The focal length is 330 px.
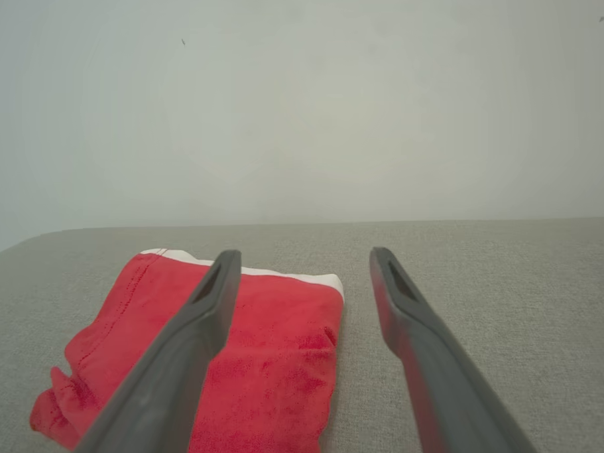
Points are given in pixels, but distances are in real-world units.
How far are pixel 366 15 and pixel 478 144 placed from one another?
0.22 metres

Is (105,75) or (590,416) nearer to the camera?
(590,416)

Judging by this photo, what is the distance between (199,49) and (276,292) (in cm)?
41.4

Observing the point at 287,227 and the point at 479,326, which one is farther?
the point at 287,227

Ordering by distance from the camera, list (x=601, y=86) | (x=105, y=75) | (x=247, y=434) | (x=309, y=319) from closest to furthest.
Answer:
(x=247, y=434) → (x=309, y=319) → (x=601, y=86) → (x=105, y=75)

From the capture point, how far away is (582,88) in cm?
36.8

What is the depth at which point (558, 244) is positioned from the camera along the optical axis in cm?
28.0

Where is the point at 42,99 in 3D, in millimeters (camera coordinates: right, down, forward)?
(-467, -228, 585)

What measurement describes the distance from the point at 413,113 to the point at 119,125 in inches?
19.10

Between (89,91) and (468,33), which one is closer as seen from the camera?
(468,33)

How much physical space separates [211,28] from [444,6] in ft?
1.00

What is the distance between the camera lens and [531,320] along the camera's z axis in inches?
8.18

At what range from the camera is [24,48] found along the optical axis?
542 mm

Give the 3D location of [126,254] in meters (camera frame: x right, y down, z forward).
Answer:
(-0.187, 0.030, 0.353)

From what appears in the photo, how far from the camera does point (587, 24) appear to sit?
1.110 feet

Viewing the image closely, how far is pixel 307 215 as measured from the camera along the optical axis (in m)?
0.56

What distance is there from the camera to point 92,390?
0.565 feet

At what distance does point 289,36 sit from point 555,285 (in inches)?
16.17

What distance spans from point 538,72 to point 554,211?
194mm

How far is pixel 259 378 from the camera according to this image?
0.16 m

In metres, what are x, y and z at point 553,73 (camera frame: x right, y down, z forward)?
(0.301, -0.184, 0.369)

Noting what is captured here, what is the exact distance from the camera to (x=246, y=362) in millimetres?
162

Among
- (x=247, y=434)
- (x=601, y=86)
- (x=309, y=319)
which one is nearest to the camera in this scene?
(x=247, y=434)
